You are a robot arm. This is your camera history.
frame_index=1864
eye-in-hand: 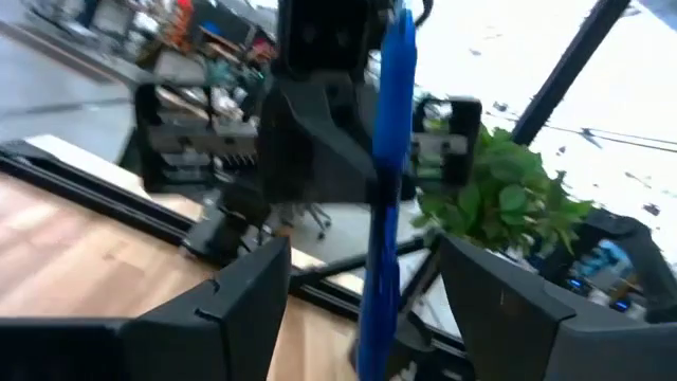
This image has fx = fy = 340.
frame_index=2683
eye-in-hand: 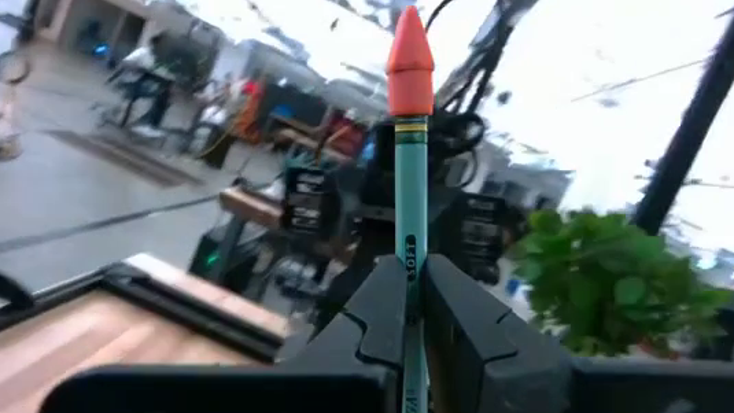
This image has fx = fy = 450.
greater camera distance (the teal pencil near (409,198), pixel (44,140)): Pixel (44,140).
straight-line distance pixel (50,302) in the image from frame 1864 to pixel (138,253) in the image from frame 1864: 148 mm.
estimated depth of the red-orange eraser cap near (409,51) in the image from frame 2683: 98 mm.
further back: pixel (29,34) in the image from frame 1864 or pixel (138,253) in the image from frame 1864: Pixel (29,34) in the image from frame 1864.
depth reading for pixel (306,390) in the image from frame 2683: 34 mm.
